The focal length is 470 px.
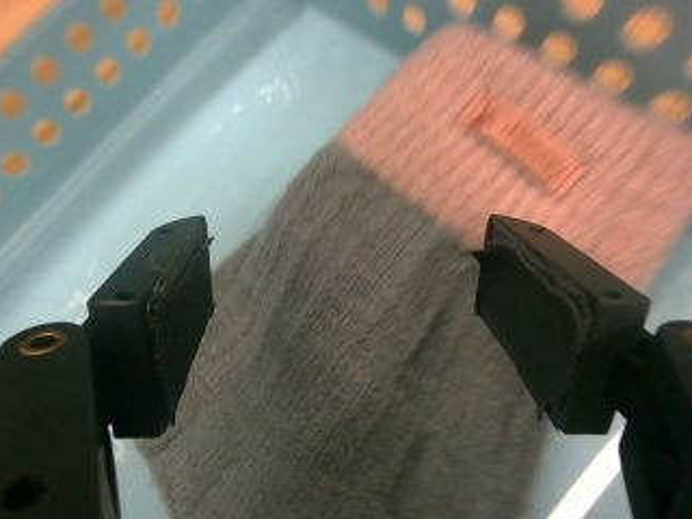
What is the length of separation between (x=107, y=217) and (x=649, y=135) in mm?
168

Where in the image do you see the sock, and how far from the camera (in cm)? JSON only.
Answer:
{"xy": [366, 357], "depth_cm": 11.4}

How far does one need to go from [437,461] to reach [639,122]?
0.312 ft

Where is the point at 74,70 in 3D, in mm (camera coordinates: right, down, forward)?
(-88, -62, 147)

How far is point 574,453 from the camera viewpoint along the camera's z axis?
5.24 inches

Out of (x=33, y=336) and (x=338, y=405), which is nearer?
(x=33, y=336)

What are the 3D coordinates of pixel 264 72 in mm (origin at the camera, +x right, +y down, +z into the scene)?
(-31, -71, 176)

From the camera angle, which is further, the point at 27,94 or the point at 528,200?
the point at 27,94

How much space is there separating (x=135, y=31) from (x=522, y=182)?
5.28 inches

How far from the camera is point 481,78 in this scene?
0.120 metres

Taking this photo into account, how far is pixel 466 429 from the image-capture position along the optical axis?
11.5 cm

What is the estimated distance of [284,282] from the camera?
0.125 meters

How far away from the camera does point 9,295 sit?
0.525ft

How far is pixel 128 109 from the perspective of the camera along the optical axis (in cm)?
16.9

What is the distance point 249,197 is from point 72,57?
0.234 ft

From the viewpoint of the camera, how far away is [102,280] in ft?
0.520

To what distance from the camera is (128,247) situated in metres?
0.161

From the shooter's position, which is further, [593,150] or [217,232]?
[217,232]
